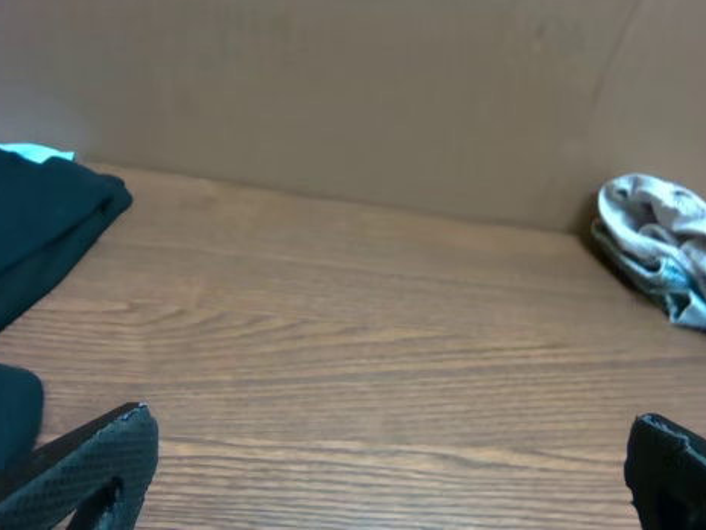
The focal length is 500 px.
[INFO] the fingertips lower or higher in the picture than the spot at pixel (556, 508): higher
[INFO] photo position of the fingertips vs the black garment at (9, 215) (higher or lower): lower
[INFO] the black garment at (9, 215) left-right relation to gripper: left
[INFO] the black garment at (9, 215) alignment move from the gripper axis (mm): left by 310; down by 71
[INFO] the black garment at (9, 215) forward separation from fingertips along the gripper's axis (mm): 296
